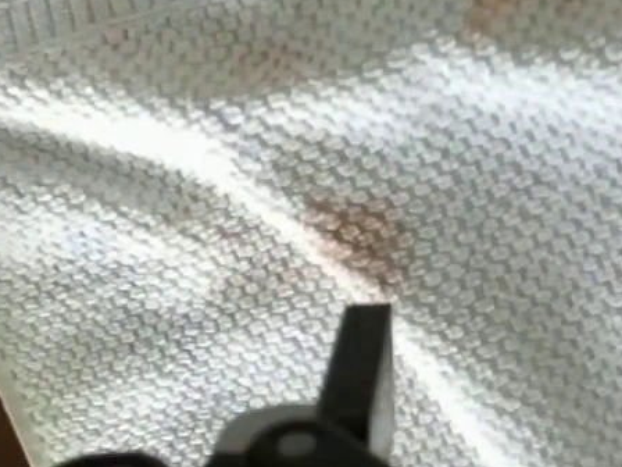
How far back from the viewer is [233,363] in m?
0.29

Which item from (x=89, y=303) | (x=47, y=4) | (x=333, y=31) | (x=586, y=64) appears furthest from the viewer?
(x=89, y=303)

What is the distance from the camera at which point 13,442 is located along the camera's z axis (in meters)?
0.34

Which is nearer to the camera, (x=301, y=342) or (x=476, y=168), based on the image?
(x=476, y=168)

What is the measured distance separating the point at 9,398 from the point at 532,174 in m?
0.18

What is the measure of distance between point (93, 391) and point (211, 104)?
0.10 meters

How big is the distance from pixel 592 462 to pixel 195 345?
0.11 m

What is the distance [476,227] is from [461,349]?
0.112 feet

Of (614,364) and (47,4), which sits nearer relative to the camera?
(614,364)

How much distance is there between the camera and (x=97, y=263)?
29.9 centimetres

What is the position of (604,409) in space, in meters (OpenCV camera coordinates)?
(0.075, 0.045, 0.252)

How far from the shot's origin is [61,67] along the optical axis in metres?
0.27

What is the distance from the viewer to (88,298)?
0.30m

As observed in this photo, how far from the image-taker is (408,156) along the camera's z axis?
0.806 ft

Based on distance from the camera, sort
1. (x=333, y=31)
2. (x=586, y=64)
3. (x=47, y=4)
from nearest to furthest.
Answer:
(x=586, y=64) < (x=333, y=31) < (x=47, y=4)

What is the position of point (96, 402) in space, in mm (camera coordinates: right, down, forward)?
(-61, 49, 313)

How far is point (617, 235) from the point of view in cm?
23.6

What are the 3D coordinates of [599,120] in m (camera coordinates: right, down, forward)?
(0.066, -0.026, 0.226)

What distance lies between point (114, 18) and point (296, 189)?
0.206 feet

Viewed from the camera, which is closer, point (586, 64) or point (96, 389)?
point (586, 64)

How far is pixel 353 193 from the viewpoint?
25.6 cm

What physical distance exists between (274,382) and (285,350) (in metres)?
0.01

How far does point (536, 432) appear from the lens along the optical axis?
0.26 meters
